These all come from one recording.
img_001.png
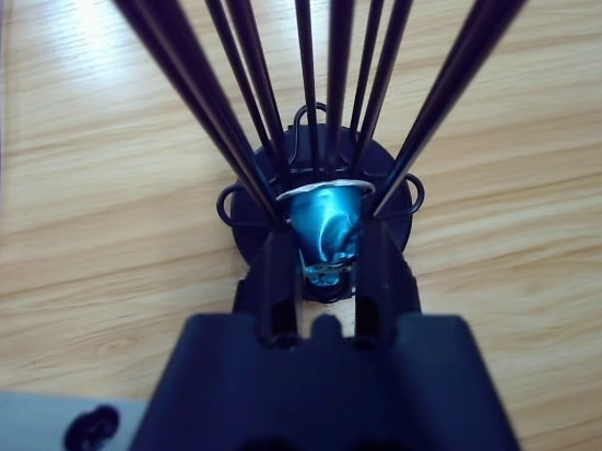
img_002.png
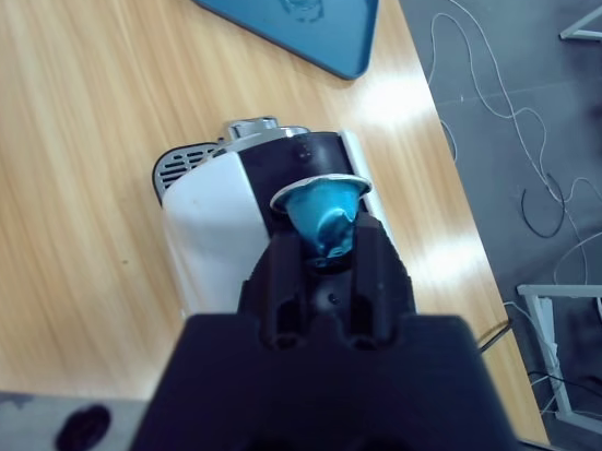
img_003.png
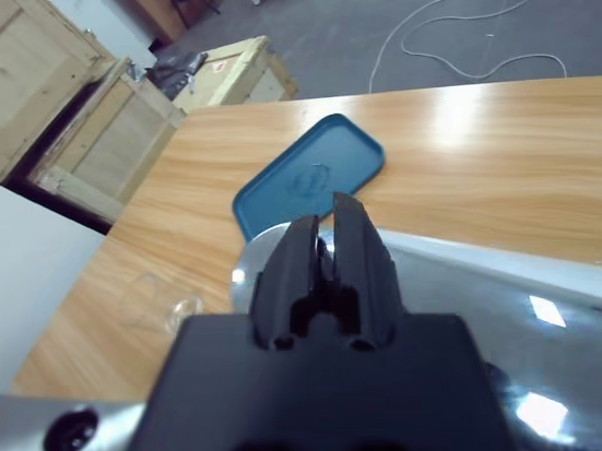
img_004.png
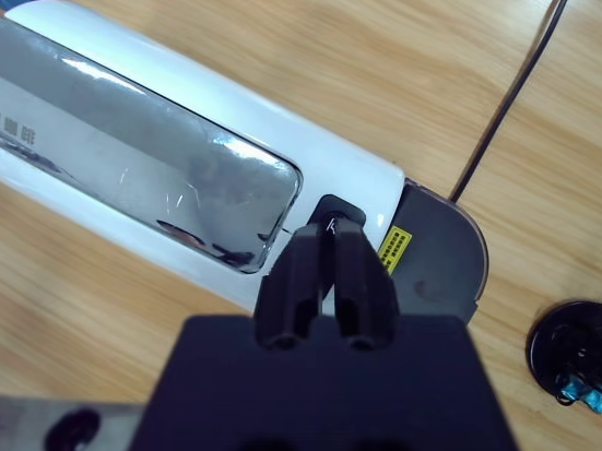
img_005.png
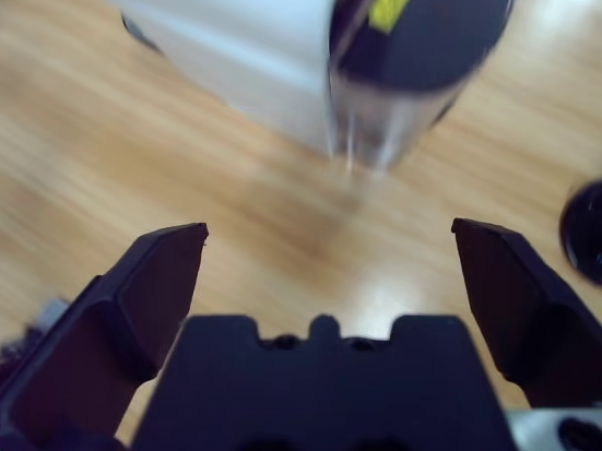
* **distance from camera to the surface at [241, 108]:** 33.5 cm
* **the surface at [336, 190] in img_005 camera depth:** 33.2 cm
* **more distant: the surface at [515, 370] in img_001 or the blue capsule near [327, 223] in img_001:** The surface at [515, 370] in img_001
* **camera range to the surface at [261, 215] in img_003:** 50.0 cm
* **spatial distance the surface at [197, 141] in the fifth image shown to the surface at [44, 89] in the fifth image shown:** 19.2 cm
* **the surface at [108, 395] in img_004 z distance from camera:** 37.8 cm
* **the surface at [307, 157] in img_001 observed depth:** 19.8 cm
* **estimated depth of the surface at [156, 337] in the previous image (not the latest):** 37.0 cm
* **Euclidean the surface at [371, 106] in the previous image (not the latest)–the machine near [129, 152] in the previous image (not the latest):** 26.6 cm
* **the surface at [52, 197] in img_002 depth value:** 28.6 cm
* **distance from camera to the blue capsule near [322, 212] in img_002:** 11.6 cm
